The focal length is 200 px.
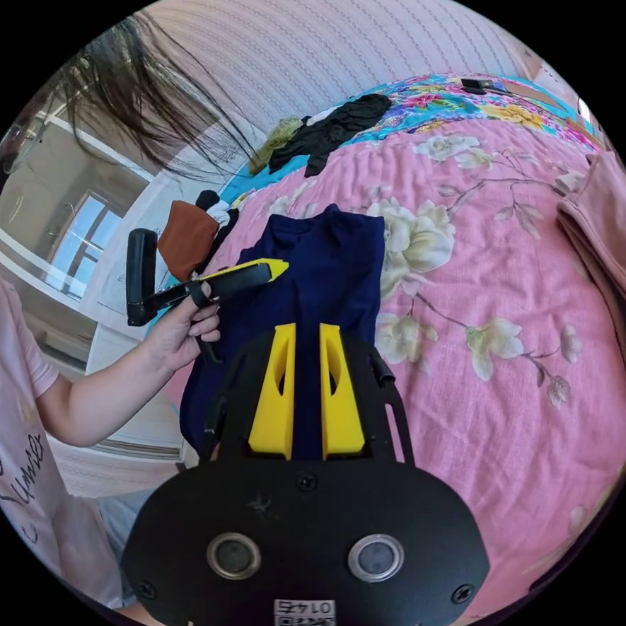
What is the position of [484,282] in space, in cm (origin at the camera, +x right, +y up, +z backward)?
(15.2, 3.0, -13.7)

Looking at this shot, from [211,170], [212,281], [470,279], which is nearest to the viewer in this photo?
[470,279]

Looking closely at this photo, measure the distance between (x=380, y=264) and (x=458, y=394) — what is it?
0.146m

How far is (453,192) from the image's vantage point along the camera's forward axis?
18.4cm

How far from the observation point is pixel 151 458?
2.968 ft

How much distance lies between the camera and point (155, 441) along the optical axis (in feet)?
3.218

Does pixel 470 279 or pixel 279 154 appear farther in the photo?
pixel 279 154

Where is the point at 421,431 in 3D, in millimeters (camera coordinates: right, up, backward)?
(82, -86, -117)

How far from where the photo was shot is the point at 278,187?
0.530m

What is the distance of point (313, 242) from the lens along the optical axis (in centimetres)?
28.6

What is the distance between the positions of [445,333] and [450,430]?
0.075 meters

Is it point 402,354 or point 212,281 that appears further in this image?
point 212,281

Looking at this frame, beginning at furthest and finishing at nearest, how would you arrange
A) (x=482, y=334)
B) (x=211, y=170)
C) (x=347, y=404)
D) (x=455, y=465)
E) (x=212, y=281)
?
(x=211, y=170) > (x=212, y=281) > (x=482, y=334) > (x=455, y=465) > (x=347, y=404)

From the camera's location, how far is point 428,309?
0.515 feet

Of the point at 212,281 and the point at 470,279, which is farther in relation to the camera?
the point at 212,281

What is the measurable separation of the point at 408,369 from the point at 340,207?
27.0cm

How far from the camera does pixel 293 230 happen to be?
340 millimetres

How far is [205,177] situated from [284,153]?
2.440 ft

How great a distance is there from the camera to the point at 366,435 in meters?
0.059

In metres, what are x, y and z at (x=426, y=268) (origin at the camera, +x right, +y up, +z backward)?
(0.112, 0.046, -0.176)

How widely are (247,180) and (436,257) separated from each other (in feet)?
3.581

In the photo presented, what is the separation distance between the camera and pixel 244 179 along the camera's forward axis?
957 mm

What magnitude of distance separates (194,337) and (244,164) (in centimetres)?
148.6
